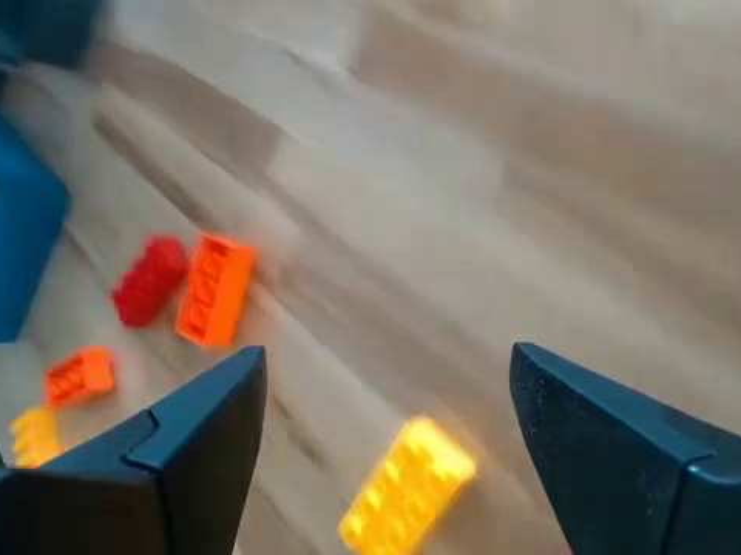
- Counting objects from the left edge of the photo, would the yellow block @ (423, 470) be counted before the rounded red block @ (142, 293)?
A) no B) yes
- A
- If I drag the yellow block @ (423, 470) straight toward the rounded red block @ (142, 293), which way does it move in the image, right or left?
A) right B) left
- B
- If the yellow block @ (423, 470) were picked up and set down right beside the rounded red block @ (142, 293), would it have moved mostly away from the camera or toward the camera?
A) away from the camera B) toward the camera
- A
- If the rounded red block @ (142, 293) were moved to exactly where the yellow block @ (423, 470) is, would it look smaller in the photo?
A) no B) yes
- A
